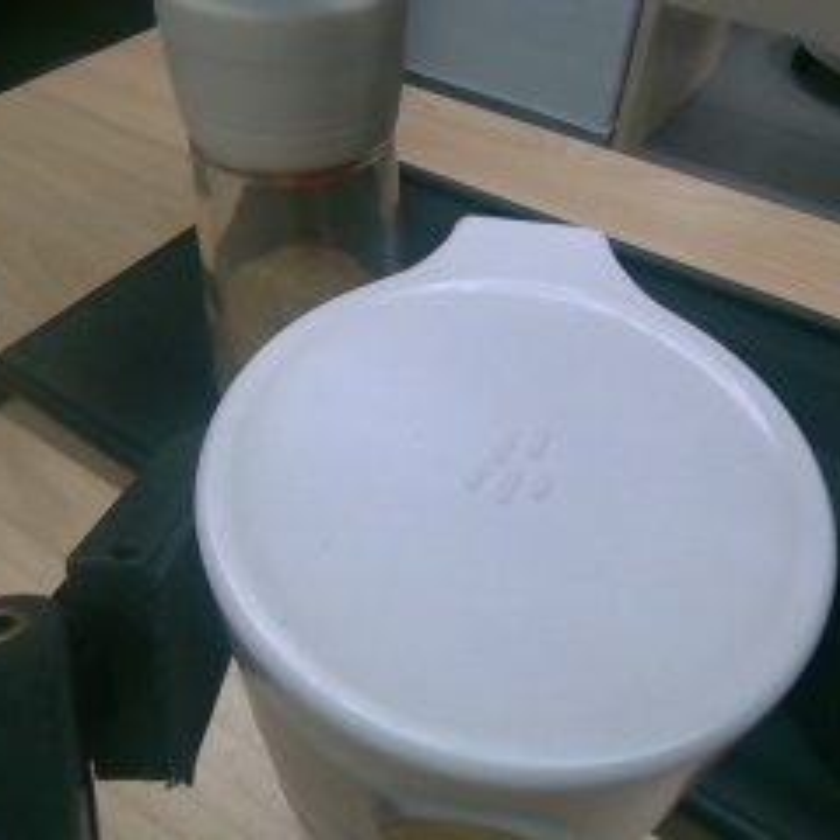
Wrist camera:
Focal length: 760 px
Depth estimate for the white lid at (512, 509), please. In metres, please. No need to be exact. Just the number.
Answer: 0.07
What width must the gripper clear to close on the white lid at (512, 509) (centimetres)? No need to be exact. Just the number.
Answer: 6
